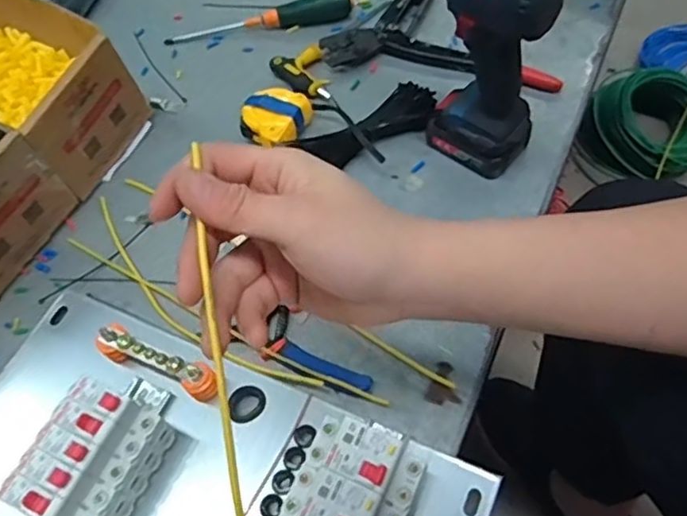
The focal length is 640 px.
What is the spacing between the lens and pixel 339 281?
1.009ft

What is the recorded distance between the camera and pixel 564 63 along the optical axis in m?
0.700

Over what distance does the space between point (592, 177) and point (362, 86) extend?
2.083 ft

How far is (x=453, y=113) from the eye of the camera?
600mm

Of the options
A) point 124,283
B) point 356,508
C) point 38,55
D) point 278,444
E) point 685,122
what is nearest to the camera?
point 356,508

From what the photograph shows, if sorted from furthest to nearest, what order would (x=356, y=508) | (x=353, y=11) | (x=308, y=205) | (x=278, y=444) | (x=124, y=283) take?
(x=353, y=11), (x=124, y=283), (x=278, y=444), (x=356, y=508), (x=308, y=205)

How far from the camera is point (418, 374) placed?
20.75 inches

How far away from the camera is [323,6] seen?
2.500ft

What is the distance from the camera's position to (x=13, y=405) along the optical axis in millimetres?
544

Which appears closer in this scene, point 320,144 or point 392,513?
point 392,513

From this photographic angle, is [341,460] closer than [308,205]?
No

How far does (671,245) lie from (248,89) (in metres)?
0.526

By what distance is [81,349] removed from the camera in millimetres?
561

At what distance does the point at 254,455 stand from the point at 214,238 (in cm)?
23.6

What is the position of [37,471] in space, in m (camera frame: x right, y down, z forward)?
(-0.201, 0.139, 0.439)

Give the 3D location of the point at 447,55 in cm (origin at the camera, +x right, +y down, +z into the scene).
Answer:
(11.9, -23.1, 70.6)

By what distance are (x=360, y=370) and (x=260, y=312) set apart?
21.7 centimetres

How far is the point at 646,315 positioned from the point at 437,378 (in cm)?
20.8

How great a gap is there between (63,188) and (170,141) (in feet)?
0.410

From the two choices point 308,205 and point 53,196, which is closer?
point 308,205

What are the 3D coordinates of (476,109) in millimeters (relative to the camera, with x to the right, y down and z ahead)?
(125, -140, 584)

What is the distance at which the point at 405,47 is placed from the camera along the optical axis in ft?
2.365

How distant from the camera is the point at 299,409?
512 mm
